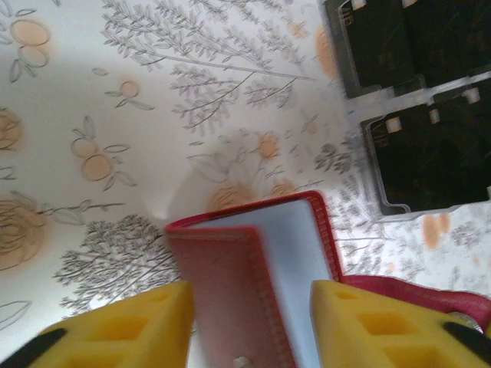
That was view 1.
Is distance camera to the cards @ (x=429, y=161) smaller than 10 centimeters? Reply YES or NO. NO
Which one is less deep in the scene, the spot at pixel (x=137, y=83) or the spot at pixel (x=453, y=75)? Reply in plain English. Comparing the spot at pixel (x=137, y=83) with the spot at pixel (x=453, y=75), the nearer to the camera is the spot at pixel (x=137, y=83).
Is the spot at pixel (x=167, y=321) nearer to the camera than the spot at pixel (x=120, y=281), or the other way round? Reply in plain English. For the spot at pixel (x=120, y=281) versus the spot at pixel (x=167, y=321), closer to the camera is the spot at pixel (x=167, y=321).
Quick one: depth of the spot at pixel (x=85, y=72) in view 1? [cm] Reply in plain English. Measured from the camera, the spot at pixel (x=85, y=72) in view 1 is 13.5 centimeters away.
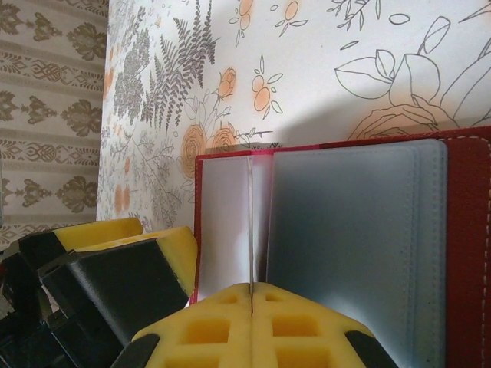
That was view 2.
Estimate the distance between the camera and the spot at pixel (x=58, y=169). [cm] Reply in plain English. In camera coordinates, the spot at pixel (x=58, y=169) has a depth of 53.2 centimeters.
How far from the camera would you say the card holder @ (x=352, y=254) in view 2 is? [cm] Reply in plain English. The card holder @ (x=352, y=254) in view 2 appears at a camera distance of 9.5 centimeters.
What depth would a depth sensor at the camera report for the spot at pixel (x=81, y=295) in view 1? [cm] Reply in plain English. The spot at pixel (x=81, y=295) in view 1 has a depth from the camera of 12.4 centimeters.
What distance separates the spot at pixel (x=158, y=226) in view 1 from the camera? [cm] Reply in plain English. The z-distance from the camera to the spot at pixel (x=158, y=226) in view 1 is 14.7 centimeters.
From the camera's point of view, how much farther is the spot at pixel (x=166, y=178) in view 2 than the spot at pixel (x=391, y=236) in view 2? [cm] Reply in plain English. The spot at pixel (x=166, y=178) in view 2 sits deeper in the scene than the spot at pixel (x=391, y=236) in view 2, by 16.9 centimeters.
